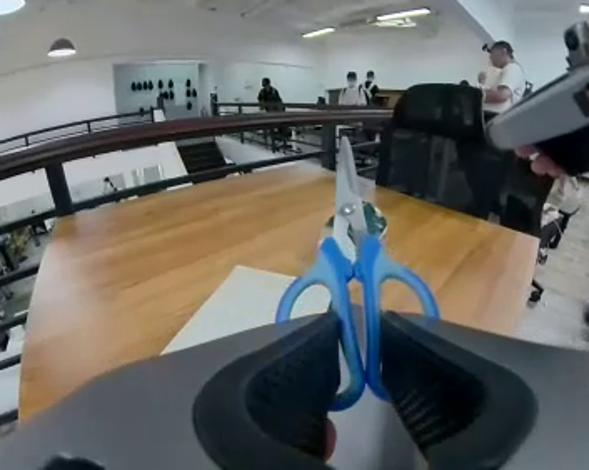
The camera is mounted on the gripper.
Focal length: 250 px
point (202, 67) farther than point (461, 159) by: 4.9 m.
camera-to-point (266, 182) distance: 0.9 m.
closer to camera (point (291, 20) vs the white container at pixel (229, 307)): The white container at pixel (229, 307).
point (441, 2) distance from viewpoint: 1.6 m.
